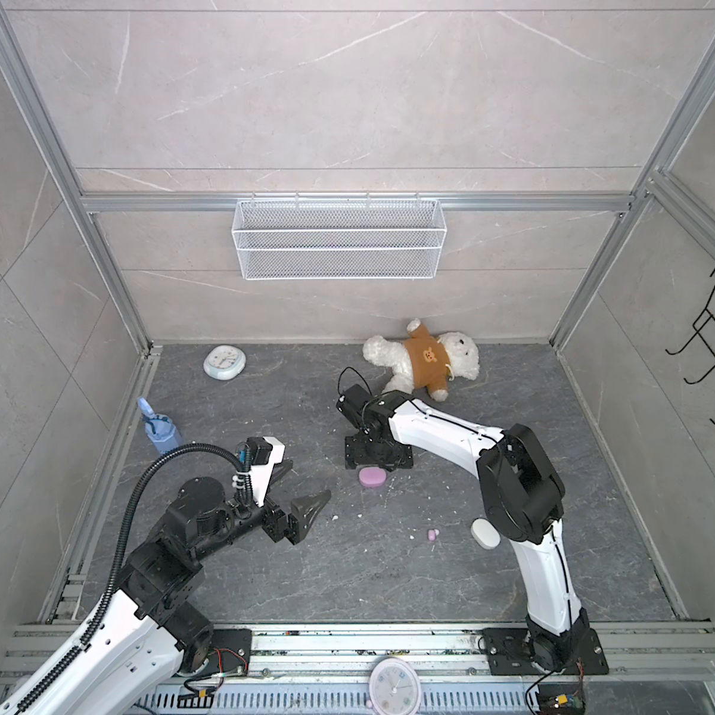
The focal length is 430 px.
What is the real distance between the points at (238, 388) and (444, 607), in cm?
68.8
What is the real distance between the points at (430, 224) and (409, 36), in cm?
33.2
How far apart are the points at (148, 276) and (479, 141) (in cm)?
82.1
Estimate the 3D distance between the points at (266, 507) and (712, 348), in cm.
82.0
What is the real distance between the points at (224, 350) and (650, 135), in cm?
105.0
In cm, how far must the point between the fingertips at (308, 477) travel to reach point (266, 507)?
10.9
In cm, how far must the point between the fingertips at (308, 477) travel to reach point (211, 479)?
18.5
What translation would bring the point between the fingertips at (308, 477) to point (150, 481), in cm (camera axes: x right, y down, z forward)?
-17.0, -4.0, -20.0
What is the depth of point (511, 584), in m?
0.82
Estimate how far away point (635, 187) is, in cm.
92.4
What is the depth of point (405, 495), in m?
0.94
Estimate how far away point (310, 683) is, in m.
0.72
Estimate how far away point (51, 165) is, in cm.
85.4
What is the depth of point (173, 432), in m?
0.99
